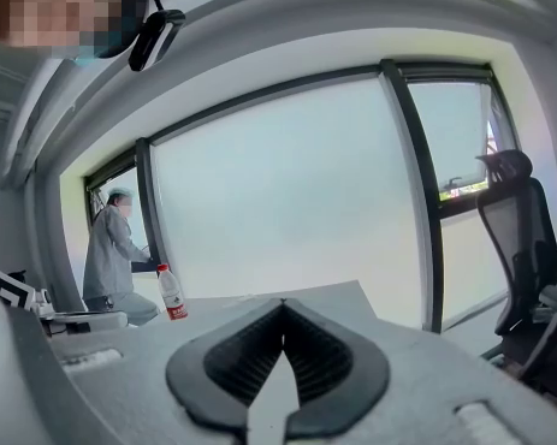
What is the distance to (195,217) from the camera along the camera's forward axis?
1.12m

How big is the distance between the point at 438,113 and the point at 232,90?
50.69 inches

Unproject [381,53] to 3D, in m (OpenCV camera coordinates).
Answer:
(0.545, -0.886, 0.642)

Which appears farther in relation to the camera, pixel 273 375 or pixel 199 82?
pixel 199 82

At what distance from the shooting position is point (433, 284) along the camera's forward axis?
797mm

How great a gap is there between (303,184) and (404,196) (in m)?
0.58

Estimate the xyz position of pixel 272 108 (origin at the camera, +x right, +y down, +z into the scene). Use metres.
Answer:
(-0.040, -0.669, 0.951)

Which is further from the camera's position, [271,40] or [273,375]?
[271,40]

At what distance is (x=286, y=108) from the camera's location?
0.94m

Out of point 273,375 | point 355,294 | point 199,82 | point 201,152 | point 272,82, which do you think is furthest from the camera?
point 201,152

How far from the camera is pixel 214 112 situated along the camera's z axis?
3.105 ft

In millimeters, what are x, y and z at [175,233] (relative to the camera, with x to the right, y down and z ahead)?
(-710, 86, 1161)

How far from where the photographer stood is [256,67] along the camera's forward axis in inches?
27.32

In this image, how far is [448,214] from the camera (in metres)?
0.75

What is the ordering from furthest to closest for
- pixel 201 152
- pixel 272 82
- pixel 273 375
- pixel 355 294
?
pixel 201 152
pixel 272 82
pixel 355 294
pixel 273 375

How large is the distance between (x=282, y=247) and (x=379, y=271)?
0.58m

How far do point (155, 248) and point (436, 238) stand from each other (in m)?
1.66

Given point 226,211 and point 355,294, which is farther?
point 226,211

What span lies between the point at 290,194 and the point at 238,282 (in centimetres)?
63.0

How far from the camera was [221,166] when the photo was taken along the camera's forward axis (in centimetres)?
104.5

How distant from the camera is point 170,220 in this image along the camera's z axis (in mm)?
1158

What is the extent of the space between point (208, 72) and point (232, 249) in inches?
37.68

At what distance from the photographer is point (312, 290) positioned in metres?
0.67
